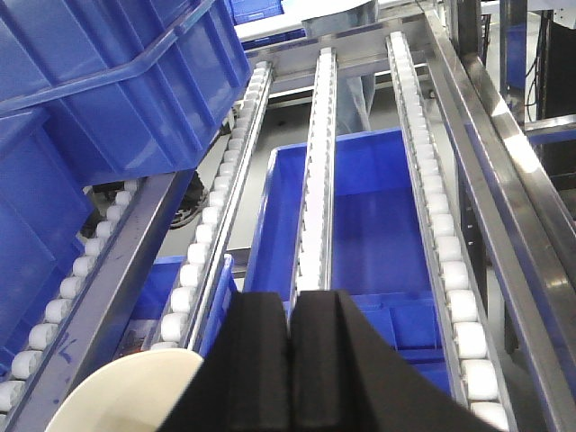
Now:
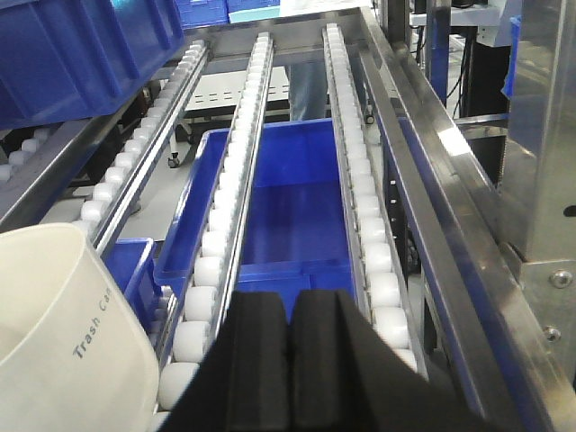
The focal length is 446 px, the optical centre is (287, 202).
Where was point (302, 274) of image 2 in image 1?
[382, 308]
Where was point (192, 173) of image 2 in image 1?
[264, 195]
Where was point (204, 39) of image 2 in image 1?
[267, 60]
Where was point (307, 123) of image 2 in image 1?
[373, 135]
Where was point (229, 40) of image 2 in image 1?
[291, 58]
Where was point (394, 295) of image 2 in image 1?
[491, 388]
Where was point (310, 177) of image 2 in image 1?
[378, 186]
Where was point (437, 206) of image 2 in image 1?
[530, 280]
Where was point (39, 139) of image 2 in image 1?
[130, 191]
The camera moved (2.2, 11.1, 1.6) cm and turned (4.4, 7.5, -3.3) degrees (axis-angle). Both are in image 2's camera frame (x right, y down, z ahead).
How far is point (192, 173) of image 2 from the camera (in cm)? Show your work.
Match in image 1: (264, 195)
Lens distortion: small
Corrected for the turn = (264, 195) rotated by (-4.4, -7.5, 3.3) degrees = (204, 226)
Disparity in y = 226 - 173 = 53 px
Pixels from centre = 226 - 202 = 24 px
Depth = (focal length · move down - pixels from centre · move ahead) / disparity = (446 · 11.1 - 24 · 1.6) / 53 = (4950.6 - 38.4) / 53 = 4912.2 / 53 = 92.7 cm
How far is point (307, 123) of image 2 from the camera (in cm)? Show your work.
Match in image 1: (373, 135)
Lens distortion: small
Corrected for the turn = (373, 135) rotated by (-4.4, -7.5, 3.3) degrees = (316, 174)
Disparity in y = 174 - 123 = 51 px
Pixels from centre = 174 - 202 = -28 px
Depth = (focal length · move down - pixels from centre · move ahead) / disparity = (446 · 11.1 - (-28) · 1.6) / 51 = (4950.6 - (-44.8)) / 51 = 4995.4 / 51 = 97.9 cm
